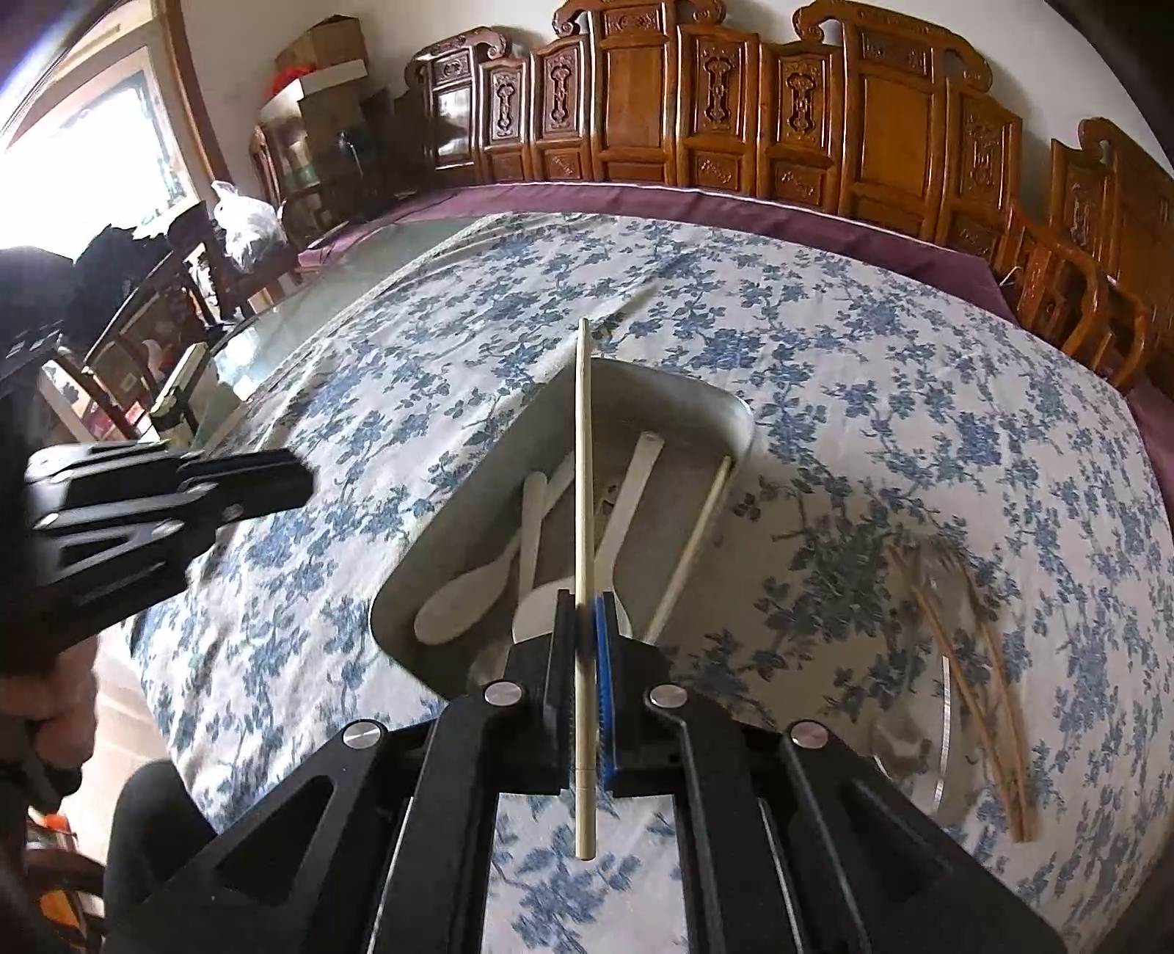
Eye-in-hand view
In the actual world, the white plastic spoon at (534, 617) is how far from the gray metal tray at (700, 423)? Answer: I'd say 151 millimeters.
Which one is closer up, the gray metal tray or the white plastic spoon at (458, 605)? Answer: I'd say the white plastic spoon.
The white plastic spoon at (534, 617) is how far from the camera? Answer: About 204 millimeters.
